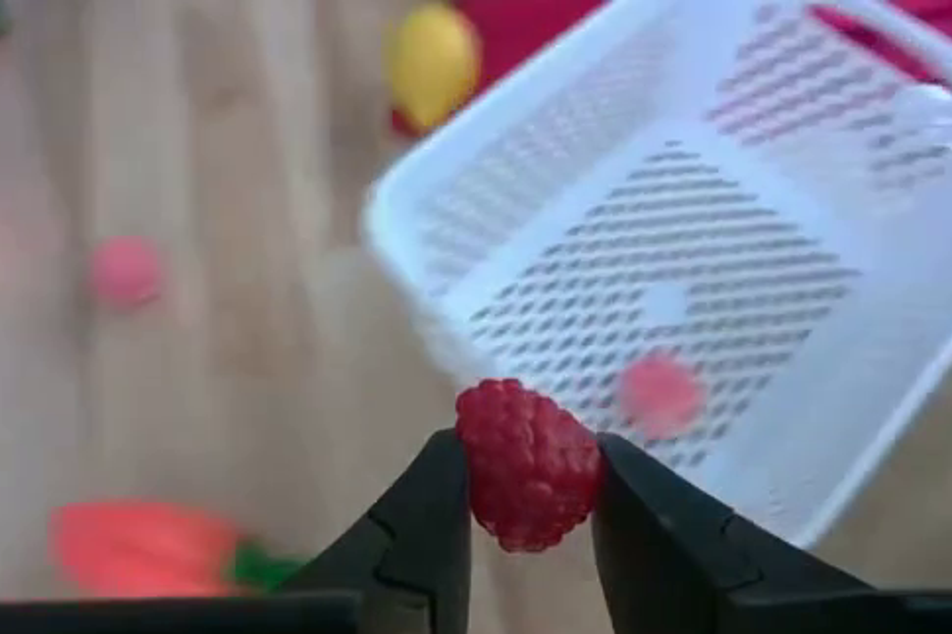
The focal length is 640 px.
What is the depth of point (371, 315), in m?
0.264
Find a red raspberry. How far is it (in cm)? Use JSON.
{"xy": [536, 468], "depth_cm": 9.6}
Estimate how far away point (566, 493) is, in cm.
9.5
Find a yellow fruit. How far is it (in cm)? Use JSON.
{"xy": [432, 67], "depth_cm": 27.8}
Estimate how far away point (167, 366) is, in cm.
25.2
